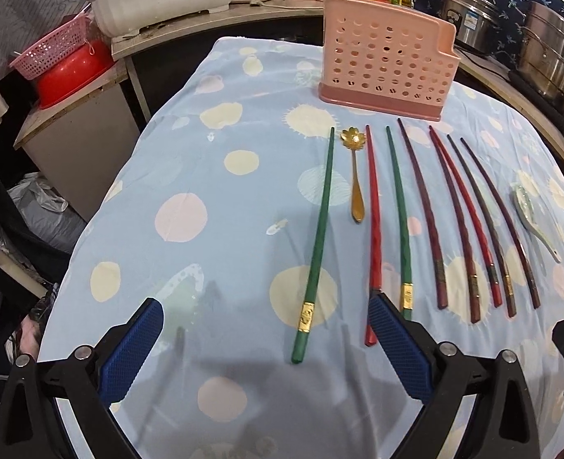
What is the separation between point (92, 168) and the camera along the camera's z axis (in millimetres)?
555

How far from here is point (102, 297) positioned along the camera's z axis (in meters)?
0.157

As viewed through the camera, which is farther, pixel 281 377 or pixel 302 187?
pixel 302 187

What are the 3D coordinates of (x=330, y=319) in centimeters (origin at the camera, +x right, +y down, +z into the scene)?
(3.3, 5.9, 15.9)

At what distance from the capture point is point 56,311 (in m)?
0.147

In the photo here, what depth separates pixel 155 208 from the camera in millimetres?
202

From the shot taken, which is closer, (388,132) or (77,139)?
(388,132)

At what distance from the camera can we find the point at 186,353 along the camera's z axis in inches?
5.55

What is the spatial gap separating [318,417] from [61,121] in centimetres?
73.2

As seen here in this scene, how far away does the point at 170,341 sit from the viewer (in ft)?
0.474

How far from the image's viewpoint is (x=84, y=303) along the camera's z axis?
0.153 metres

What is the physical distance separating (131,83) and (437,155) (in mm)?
646

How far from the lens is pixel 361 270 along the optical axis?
0.179 m

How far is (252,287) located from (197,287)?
0.039 meters

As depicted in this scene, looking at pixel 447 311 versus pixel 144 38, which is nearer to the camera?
pixel 447 311

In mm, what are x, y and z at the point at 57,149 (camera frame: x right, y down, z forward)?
(-583, -206, 444)

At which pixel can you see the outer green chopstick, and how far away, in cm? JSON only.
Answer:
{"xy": [315, 252], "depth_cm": 18.7}

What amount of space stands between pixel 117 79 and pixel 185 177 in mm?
481
